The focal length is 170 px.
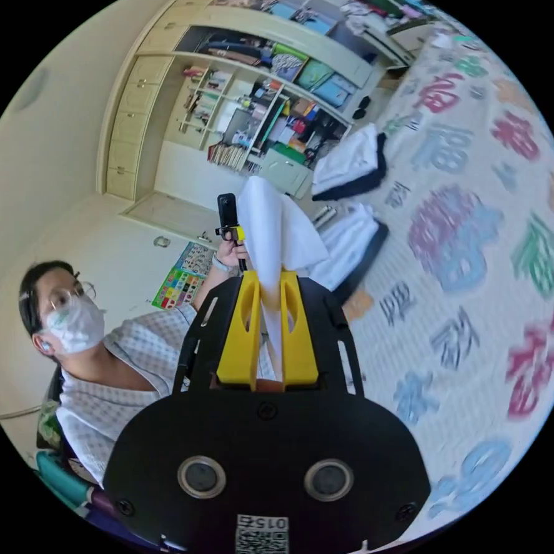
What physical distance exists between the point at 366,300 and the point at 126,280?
6.696ft

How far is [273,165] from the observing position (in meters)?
2.18

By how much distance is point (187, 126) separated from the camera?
2.08 metres

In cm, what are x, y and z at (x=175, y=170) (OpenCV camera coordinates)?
(-188.4, -199.2, 258.0)

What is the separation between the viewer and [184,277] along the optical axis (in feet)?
6.03

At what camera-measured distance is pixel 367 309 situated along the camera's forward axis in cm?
35.2

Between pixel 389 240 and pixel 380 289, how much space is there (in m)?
0.11

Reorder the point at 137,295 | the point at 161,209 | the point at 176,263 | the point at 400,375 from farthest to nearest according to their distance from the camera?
1. the point at 161,209
2. the point at 176,263
3. the point at 137,295
4. the point at 400,375

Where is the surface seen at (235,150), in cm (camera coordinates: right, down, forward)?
(-56.9, -177.9, 203.9)

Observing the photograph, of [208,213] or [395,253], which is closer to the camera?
[395,253]

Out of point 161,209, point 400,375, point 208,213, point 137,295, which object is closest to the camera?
point 400,375

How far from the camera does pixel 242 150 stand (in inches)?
80.91

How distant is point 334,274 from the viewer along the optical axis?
42.8 centimetres

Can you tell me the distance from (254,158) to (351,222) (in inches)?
97.01

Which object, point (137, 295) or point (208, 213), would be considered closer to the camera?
point (137, 295)

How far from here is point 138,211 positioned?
7.149 ft

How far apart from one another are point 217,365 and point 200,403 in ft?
0.06

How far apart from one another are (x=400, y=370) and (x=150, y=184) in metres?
3.99

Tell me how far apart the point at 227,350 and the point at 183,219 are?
3.17 m

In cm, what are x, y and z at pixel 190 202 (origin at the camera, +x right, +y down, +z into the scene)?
(-174.0, -150.3, 308.3)

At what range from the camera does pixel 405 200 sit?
1.053 feet

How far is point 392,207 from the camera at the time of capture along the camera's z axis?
0.35 metres
